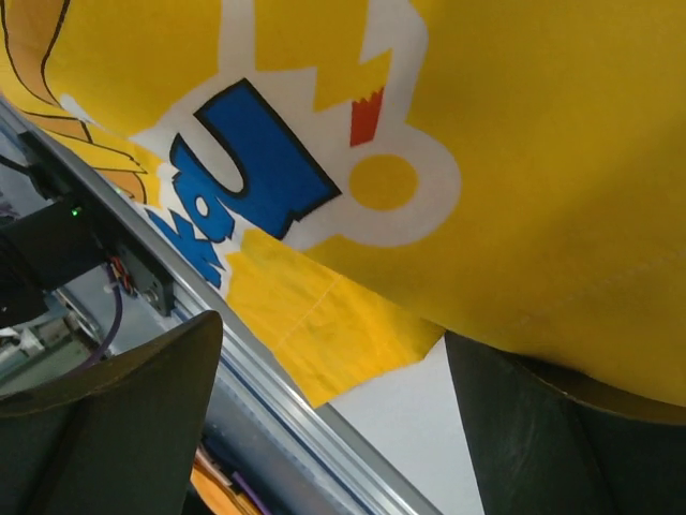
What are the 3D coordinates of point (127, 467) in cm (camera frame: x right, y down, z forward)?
(-4.3, 4.1, 8.3)

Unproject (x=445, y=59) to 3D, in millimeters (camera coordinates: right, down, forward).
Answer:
(23, -45, 94)

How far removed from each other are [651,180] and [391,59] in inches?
2.42

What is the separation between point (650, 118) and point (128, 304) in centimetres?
49.4

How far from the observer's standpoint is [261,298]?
23.9cm

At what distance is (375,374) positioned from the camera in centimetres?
19.6

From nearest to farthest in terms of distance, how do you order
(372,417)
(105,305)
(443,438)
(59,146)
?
(443,438) → (372,417) → (59,146) → (105,305)

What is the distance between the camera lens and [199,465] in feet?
1.813

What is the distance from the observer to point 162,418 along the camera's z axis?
0.100 meters

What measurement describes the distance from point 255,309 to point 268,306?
0.060 ft

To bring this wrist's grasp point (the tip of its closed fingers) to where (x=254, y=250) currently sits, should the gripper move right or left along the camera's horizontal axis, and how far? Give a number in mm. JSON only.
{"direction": "left", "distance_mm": 40}

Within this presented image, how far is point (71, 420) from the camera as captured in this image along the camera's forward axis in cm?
6.6

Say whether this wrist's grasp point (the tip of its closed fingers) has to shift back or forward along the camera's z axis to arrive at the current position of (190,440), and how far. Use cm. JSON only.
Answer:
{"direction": "back", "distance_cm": 3.1}

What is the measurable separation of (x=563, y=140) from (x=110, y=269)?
45.9 centimetres

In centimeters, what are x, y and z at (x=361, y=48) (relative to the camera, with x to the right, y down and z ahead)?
(0.5, -5.1, 10.1)

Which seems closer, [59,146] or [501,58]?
[501,58]

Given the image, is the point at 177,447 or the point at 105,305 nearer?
the point at 177,447

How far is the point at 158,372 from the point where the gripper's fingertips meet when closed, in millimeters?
66

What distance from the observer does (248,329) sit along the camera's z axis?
293 mm

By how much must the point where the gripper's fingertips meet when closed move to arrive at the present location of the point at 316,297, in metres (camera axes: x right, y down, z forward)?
(-0.008, -0.003, 0.046)

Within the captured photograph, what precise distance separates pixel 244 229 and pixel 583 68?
157 millimetres

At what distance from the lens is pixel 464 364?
0.130 m

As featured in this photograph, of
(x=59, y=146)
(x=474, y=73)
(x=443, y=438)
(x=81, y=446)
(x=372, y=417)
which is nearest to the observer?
(x=81, y=446)

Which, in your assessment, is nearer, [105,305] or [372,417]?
[372,417]

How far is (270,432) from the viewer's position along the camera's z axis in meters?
0.381

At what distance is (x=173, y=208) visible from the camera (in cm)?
25.2

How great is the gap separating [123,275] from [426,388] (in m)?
0.327
